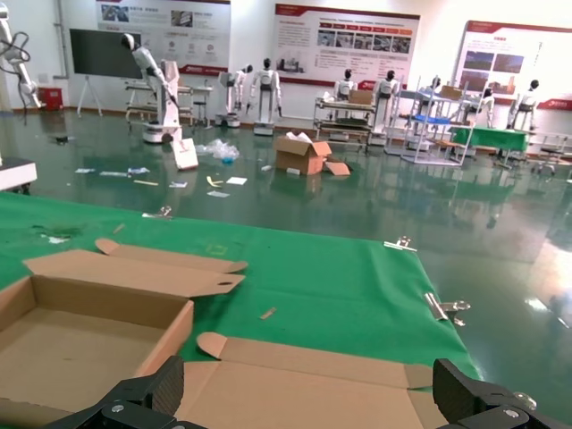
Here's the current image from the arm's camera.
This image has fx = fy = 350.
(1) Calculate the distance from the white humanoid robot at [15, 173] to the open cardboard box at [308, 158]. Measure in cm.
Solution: around 293.4cm
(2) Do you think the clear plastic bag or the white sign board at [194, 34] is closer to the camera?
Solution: the clear plastic bag
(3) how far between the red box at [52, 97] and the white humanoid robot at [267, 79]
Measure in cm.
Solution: around 410.2cm
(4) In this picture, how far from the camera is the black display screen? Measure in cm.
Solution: around 638.1cm
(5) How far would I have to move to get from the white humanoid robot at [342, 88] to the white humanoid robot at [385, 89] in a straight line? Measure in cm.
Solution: around 77.2cm
